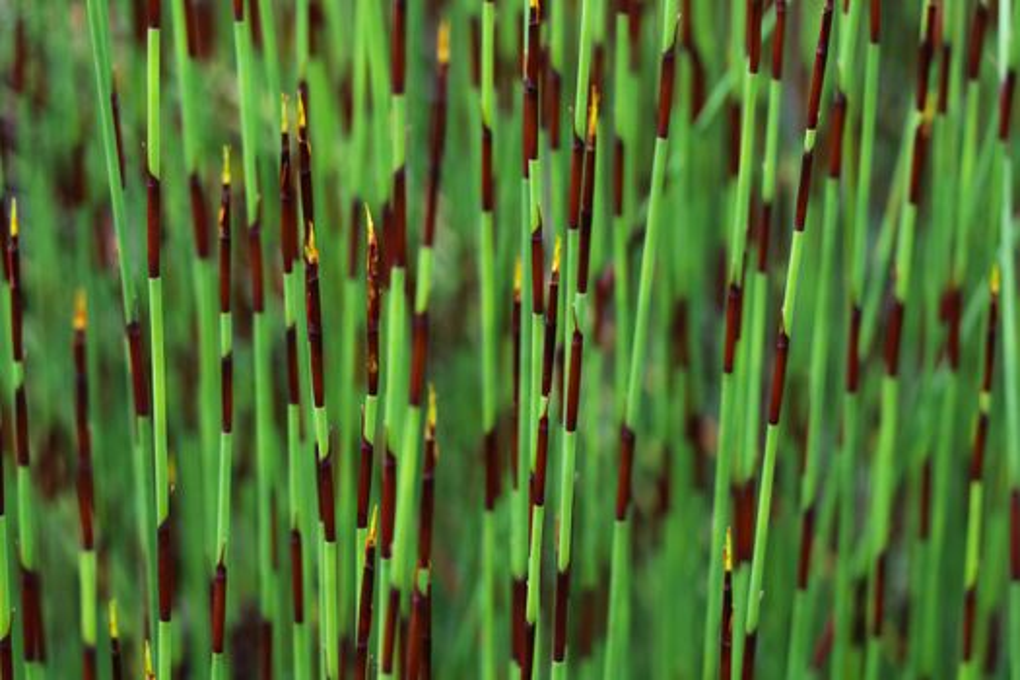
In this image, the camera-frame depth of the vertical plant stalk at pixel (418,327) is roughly 39 inches.
